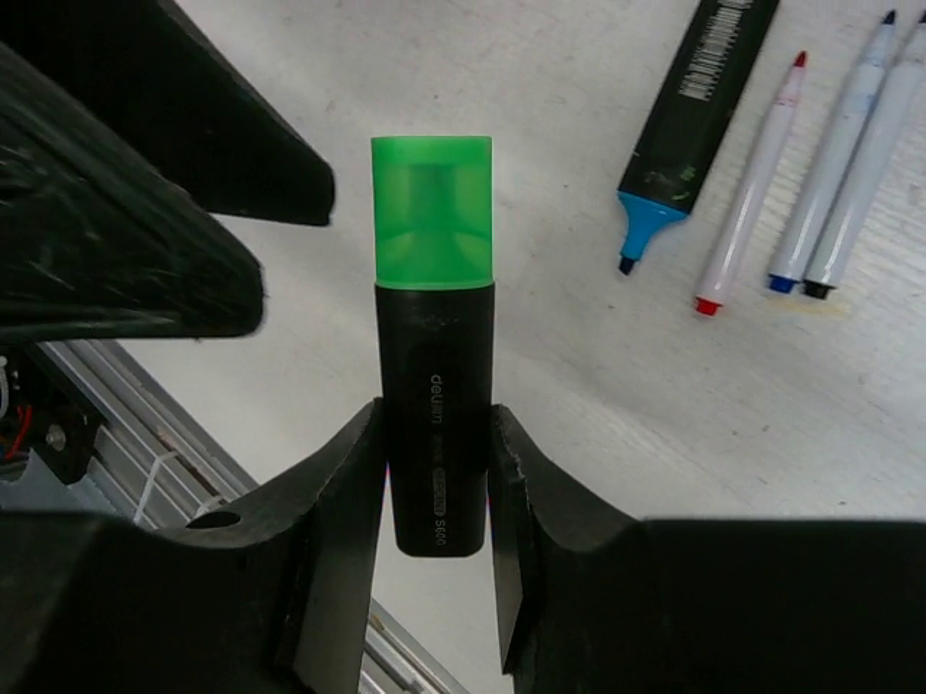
Operator: What is the true length of the green highlighter at column 431, row 181, not its size in pixels?
(A) 10.3 centimeters
(B) 21.8 centimeters
(C) 46.3 centimeters
Robot: A
Operator: 1 centimeter wide hole, the green highlighter at column 431, row 181 pass or not
(A) No
(B) Yes
Robot: A
Operator: Which is closer to the camera if you compare the green highlighter at column 431, row 181 and the blue cap at column 783, row 285?
(A) the green highlighter
(B) the blue cap
Robot: A
